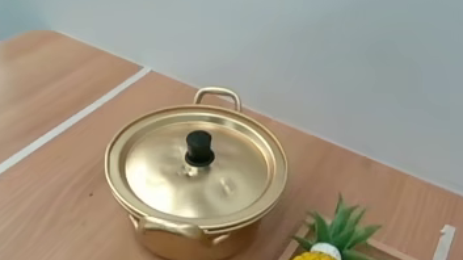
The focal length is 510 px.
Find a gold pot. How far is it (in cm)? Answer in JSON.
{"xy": [194, 170], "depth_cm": 46.6}
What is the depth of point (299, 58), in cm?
60.2
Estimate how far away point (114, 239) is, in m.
0.49
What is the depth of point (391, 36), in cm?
53.2
